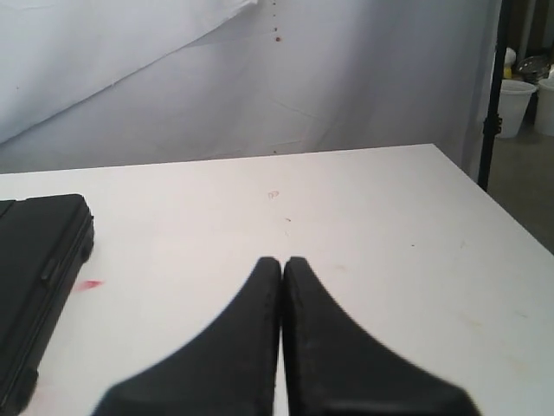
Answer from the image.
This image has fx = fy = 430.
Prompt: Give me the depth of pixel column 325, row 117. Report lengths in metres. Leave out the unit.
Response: 1.020

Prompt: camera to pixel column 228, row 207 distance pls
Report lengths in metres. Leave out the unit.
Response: 0.573

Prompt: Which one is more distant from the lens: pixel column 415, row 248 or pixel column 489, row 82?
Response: pixel column 489, row 82

